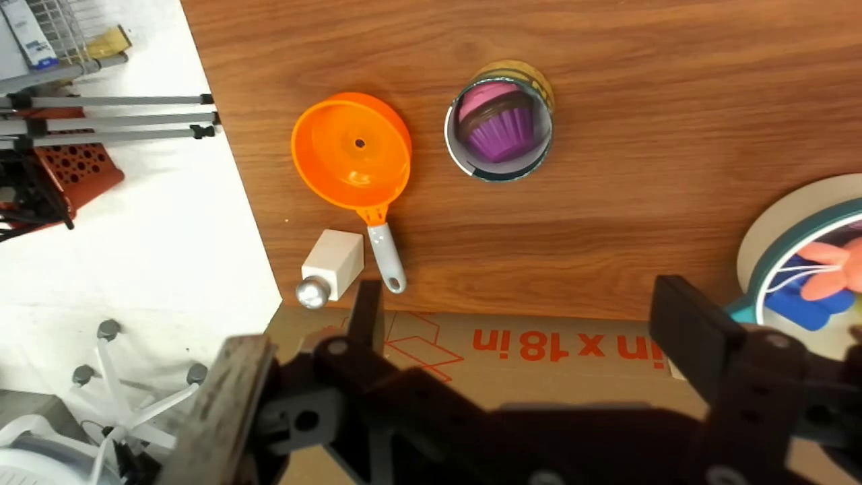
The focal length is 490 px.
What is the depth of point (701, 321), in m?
0.13
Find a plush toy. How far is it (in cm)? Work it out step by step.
Position in the image: (839, 275)
Edge pixels: (829, 244), (833, 295)
Size in the image = sqrt((833 - 829)**2 + (295 - 244)**2) = 51 px
True size ~ 3.2 cm
Depth = focal length * true size / size in the image = 490 * 3.2 / 51 = 30.7 cm
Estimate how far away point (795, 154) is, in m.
0.32
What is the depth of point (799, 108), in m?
0.30
